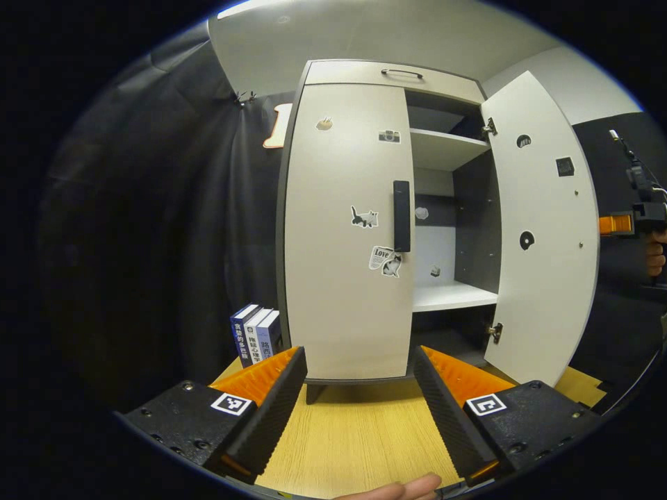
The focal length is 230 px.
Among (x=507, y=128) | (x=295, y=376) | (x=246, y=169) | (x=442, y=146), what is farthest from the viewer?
(x=246, y=169)

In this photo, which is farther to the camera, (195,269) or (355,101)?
(195,269)

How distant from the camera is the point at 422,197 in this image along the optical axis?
0.663m

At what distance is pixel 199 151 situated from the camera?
59.5cm

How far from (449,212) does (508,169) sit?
0.331m

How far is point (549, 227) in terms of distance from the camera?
0.775 ft

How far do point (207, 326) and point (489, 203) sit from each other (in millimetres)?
964

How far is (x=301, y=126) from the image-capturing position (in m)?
0.388

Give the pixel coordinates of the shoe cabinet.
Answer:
(397, 76)

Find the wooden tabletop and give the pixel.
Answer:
(356, 437)

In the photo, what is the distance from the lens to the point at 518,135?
0.266 meters

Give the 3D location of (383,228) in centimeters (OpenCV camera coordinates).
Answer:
(9.0, -4.5, 39.0)

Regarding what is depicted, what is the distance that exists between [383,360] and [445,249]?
45.7 centimetres

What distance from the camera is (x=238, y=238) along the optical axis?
2.747 feet

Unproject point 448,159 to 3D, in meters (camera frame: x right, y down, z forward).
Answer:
(0.322, -0.302, 0.529)

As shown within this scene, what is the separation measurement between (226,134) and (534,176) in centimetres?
104.3

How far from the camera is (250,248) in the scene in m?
0.837

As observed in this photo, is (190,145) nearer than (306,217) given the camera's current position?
No

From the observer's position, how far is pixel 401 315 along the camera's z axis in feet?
1.321
